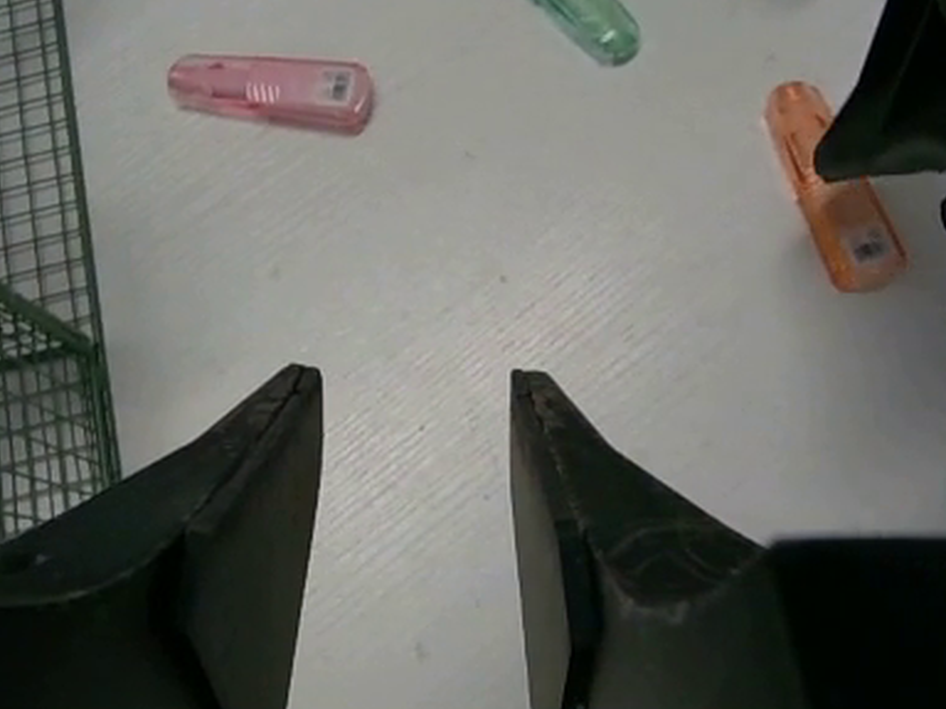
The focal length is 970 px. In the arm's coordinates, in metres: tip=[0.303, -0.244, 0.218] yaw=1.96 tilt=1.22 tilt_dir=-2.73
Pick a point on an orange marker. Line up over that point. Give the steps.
Orange marker: at (851, 230)
Going straight down, the gripper lands at: (468, 522)
Gap right in the picture: about 0.141 m
Gap up in the picture: about 0.102 m
Picture right, in the arm's axes = (cos(yaw), sin(yaw)) = (cos(1.96), sin(1.96)) = (-0.379, 0.925)
Picture up, in the arm's axes = (-sin(yaw), cos(yaw)) = (-0.925, -0.379)
Move = gap right * picture right + gap up * picture up = 0.141 * (-0.379, 0.925) + 0.102 * (-0.925, -0.379) = (-0.148, 0.092) m
Target = tip + move = (0.303, -0.244) + (-0.148, 0.092) = (0.155, -0.152) m
Length of the move = sqrt((-0.148)^2 + 0.092^2) = 0.174 m
Lined up before the move (within 0.02 m)? 0.174 >= 0.02, so no
